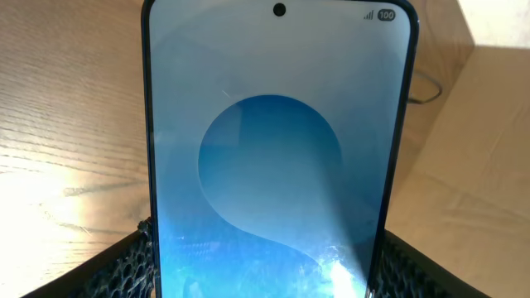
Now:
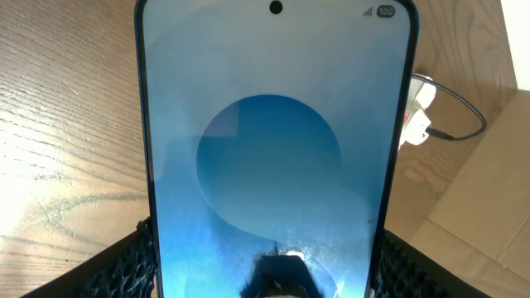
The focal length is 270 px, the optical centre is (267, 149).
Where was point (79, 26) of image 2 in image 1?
[137, 72]
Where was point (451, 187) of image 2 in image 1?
[429, 139]
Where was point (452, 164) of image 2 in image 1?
[427, 119]
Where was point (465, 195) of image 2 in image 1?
[441, 144]
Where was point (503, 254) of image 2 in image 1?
[474, 187]
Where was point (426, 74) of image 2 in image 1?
hidden
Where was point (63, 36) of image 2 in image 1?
[128, 81]
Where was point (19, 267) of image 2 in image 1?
hidden
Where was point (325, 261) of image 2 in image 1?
moved
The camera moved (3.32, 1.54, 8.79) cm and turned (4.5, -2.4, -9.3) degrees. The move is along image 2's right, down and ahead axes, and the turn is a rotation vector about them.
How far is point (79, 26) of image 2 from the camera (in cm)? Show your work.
Same point in image 1: (137, 72)
Lens distortion: small
With the camera's turn undone = (137, 72) rotated by (-4.5, 2.4, 9.3) degrees = (165, 77)
Shift in x = 165 - 79 = 86 px
Pixels from centre = 165 - 267 = -102 px
Depth = (focal length * move right - pixels from centre * move ahead) / shift = (270 * 3.32 - (-102) * 8.79) / 86 = (896.4 - (-896.58)) / 86 = 1792.98 / 86 = 20.8 cm
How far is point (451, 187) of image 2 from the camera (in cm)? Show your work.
Same point in image 1: (429, 139)
Lens distortion: small
With the camera's turn undone = (429, 139) rotated by (-4.5, 2.4, 9.3) degrees = (443, 188)
Shift in x = 443 - 451 = -8 px, too small to triangulate
Depth: about 72.9 cm
